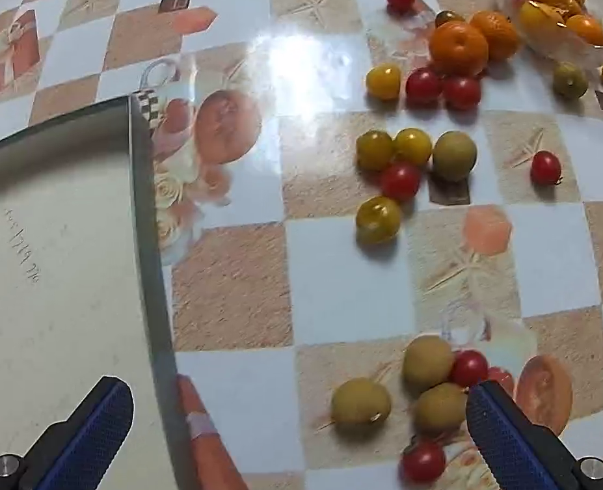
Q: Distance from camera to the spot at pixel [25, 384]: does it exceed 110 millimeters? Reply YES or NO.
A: YES
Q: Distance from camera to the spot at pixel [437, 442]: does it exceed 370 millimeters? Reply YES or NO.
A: NO
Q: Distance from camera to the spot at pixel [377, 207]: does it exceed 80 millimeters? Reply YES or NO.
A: YES
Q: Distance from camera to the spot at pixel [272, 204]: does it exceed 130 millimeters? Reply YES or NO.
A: YES
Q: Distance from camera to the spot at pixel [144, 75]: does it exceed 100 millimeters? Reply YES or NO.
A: YES
